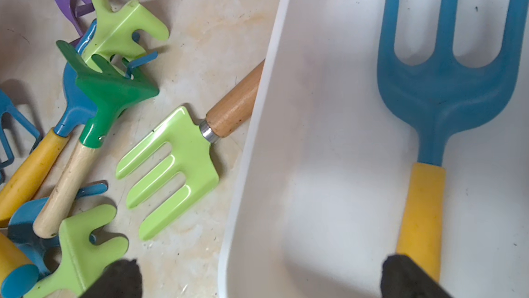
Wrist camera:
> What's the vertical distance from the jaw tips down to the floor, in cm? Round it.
Approximately 13 centimetres.
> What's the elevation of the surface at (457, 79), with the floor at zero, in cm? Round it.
Approximately 2 centimetres.
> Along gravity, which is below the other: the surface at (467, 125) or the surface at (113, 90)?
The surface at (467, 125).
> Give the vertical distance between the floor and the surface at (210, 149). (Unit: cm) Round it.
Approximately 0 centimetres.
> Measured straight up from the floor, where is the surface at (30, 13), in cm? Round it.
Approximately 0 centimetres.
